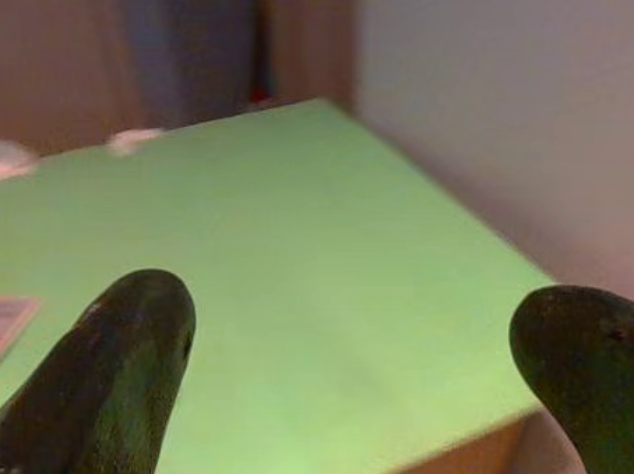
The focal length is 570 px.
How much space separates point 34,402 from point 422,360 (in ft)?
0.912

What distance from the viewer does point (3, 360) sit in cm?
33.8

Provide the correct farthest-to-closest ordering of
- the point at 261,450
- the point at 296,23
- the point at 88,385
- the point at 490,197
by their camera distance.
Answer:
the point at 296,23 → the point at 490,197 → the point at 261,450 → the point at 88,385

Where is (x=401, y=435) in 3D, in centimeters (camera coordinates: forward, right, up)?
(27.6, 4.2, -9.9)

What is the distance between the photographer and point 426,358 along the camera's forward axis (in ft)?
1.047

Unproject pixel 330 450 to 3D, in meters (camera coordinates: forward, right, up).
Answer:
(0.271, 0.006, -0.105)

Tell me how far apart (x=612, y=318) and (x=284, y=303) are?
29.8 centimetres

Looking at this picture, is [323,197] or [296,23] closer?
[323,197]

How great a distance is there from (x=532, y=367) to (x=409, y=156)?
451 millimetres

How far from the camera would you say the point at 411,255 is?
406 millimetres

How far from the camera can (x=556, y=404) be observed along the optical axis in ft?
0.294

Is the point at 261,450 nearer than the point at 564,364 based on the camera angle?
No

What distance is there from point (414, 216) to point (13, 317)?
297mm

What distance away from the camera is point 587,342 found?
81 millimetres

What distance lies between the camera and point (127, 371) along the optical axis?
69 mm

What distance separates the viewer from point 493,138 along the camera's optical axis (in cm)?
42.3

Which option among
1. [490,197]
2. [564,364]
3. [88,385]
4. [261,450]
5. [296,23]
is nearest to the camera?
[88,385]

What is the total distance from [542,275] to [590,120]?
0.103 m

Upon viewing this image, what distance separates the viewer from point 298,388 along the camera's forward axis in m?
0.307

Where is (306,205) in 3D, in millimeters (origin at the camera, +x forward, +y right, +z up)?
(472, -9, 25)

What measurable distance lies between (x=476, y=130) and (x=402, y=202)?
0.081 metres

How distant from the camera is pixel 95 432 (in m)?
0.060

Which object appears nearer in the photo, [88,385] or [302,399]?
[88,385]
